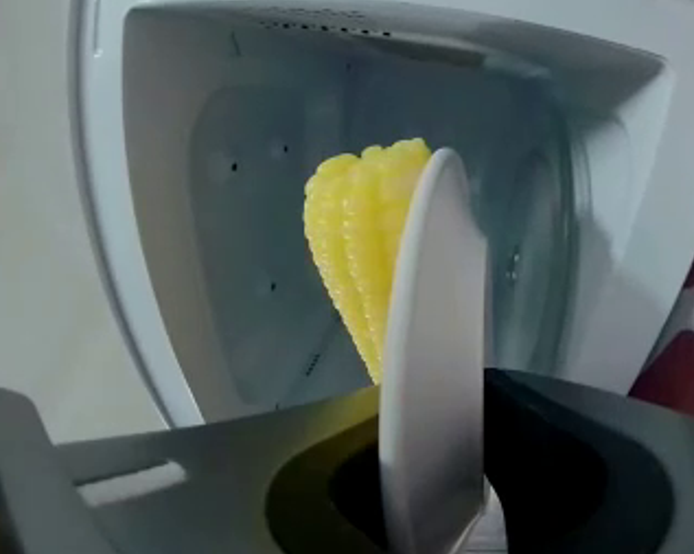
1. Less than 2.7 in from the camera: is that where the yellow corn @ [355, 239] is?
no
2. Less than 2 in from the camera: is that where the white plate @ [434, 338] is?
no
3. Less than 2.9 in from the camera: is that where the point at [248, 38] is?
no
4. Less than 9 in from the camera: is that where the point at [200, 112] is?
yes
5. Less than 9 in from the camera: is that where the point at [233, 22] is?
yes
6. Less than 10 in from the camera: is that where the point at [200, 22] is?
yes
